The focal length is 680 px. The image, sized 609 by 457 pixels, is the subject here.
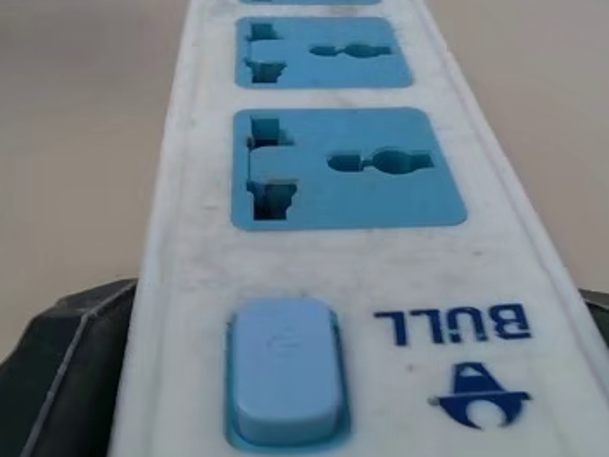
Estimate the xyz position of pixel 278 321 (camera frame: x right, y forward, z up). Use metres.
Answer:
(-0.003, 0.069, -0.010)

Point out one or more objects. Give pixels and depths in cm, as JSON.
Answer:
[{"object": "blue switch", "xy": [285, 376], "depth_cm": 6.5}]

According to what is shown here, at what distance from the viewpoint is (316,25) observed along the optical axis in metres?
0.137

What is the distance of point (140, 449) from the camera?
6.2cm

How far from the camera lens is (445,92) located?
116 mm

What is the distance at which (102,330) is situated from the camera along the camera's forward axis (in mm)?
74

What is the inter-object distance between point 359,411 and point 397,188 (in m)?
0.036

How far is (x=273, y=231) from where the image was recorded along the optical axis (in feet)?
0.277

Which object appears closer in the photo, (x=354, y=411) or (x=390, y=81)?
(x=354, y=411)

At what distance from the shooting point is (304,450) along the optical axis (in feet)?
0.207

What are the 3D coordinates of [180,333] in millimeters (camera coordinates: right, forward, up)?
(-13, 72, -11)

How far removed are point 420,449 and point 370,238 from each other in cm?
2.8

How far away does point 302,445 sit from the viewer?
6.4 cm

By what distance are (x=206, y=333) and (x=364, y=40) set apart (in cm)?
8.0

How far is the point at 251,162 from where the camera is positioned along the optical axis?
0.097 m

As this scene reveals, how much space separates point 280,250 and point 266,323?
0.014 metres

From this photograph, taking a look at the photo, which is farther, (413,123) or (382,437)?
(413,123)
